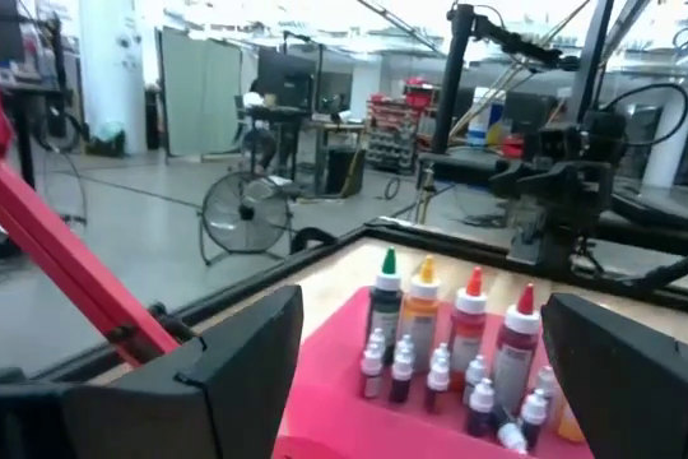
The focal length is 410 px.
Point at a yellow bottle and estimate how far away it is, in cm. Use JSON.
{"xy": [421, 305], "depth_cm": 41.7}
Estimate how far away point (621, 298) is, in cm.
79.6
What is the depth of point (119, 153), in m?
4.526
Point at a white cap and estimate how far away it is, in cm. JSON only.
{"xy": [534, 408], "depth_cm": 31.7}
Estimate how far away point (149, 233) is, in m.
2.936
